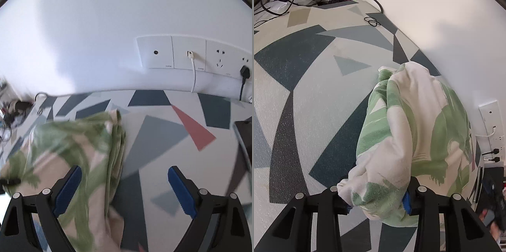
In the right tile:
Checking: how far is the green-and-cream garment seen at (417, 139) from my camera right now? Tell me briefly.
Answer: The distance between the lens and the green-and-cream garment seen at (417, 139) is 13.9 centimeters.
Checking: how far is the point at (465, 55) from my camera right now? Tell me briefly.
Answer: The distance between the lens and the point at (465, 55) is 25.3 centimeters.
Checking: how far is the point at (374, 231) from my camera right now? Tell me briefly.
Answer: The distance between the lens and the point at (374, 231) is 11.9 centimeters.
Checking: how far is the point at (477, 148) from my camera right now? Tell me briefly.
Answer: The distance between the lens and the point at (477, 148) is 42.8 centimeters.
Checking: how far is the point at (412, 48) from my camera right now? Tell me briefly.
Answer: The distance between the lens and the point at (412, 48) is 29.1 centimeters.
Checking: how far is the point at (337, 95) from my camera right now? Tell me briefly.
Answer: The distance between the lens and the point at (337, 95) is 14.2 centimeters.
